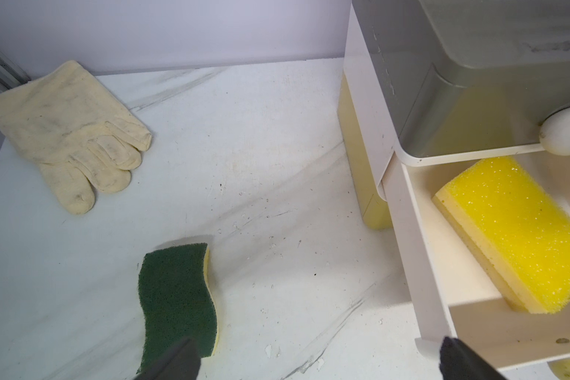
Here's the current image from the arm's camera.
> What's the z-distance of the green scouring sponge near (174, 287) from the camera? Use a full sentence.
The green scouring sponge near (174, 287) has a depth from the camera of 26.2 cm.
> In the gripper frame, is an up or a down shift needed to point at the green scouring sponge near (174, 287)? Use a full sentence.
To aim directly at the green scouring sponge near (174, 287), the end effector must shift, in its own frame, down.
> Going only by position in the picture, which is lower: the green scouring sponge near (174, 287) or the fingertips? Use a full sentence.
The fingertips are lower in the picture.
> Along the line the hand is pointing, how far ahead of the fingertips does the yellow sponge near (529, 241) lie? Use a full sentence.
The approach depth from the fingertips to the yellow sponge near (529, 241) is about 10.0 cm.
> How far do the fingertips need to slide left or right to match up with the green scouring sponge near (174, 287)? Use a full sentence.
The TCP must translate sideways to align with the green scouring sponge near (174, 287), by 15.6 cm left.
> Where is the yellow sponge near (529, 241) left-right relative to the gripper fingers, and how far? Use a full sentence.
Measured left/right from the fingertips, the yellow sponge near (529, 241) sits 16.1 cm right.
